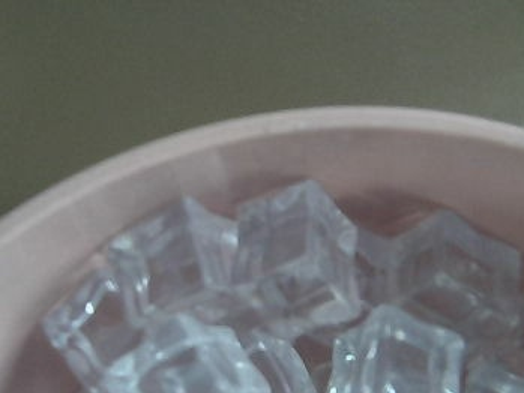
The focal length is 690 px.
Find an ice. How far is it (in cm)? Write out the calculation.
Pixel: (397, 363)
Opposite edges: (334, 367), (458, 388)
Size in pixels = sqrt((458 - 334)**2 + (388 - 367)**2) = 126 px
Actual size ~ 2.7 cm
Depth = focal length * actual size / size in pixels = 690 * 2.7 / 126 = 14.8 cm
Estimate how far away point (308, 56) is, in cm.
20.7
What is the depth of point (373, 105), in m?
0.208
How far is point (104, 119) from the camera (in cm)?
20.5
